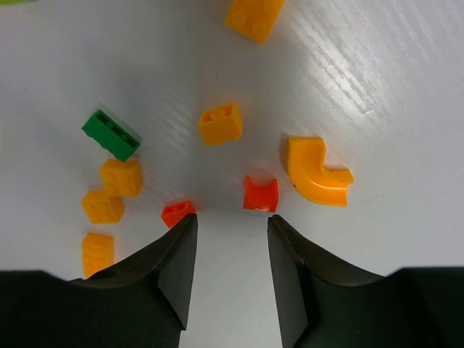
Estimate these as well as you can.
If y counts upward from the bottom of the image, does max(y of the yellow-orange brick seen at 97,246, y of the orange lego seen at 221,123) equal the y of the yellow-orange brick seen at 97,246?
No.
If you slide a card upward over the picture from the bottom, which of the orange lego seen at 221,123 or the orange curved brick seen at 259,199 disappears sooner?
The orange curved brick.
Pulled directly away from the camera, would the orange lego seen at 221,123 lead the way ahead of the yellow-orange brick seen at 97,246?
No.
If I put my fingers on the left side of the yellow-orange brick seen at 97,246, from the camera's view, are they between the yellow-orange brick seen at 97,246 and the orange curved brick seen at 259,199?
No.
Starting above the orange curved brick seen at 259,199, does the gripper need to move right in the image to reach the yellow-orange brick seen at 97,246?
No.
In a camera frame with z pointing forward, is the z-offset from the yellow-orange brick seen at 97,246 to the orange lego seen at 221,123 negative or positive?
Negative.
